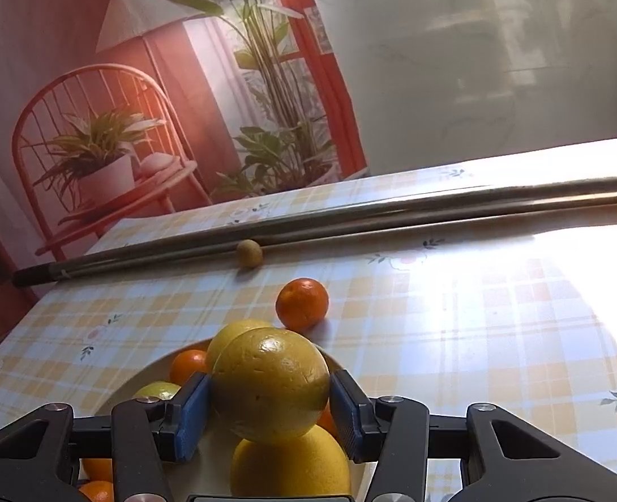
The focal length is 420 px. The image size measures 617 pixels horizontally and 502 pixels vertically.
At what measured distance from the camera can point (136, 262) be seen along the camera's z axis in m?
0.487

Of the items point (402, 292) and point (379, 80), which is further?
point (379, 80)

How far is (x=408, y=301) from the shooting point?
0.986ft

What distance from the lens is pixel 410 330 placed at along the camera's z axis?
277 mm

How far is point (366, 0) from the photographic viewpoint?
3.853ft

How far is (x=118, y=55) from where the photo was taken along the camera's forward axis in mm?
845

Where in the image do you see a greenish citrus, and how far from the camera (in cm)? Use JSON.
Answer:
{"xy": [270, 384], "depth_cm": 12.7}

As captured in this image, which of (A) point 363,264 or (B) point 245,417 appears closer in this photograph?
(B) point 245,417

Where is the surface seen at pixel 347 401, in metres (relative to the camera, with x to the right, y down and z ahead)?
(0.012, 0.042, 0.114)

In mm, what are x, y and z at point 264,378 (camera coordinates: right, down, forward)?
(-14, 40, 127)

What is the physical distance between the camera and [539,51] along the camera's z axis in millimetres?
1121

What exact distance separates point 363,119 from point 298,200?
3.217 feet

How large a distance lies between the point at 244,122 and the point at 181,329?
2.676 feet

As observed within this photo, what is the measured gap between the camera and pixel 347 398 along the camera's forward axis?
0.382ft

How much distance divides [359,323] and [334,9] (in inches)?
48.58

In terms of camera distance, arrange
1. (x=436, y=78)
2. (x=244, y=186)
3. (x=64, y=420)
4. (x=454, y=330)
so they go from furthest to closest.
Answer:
(x=436, y=78)
(x=244, y=186)
(x=454, y=330)
(x=64, y=420)

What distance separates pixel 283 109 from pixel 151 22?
42.2 cm

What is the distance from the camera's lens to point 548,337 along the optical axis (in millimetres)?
228
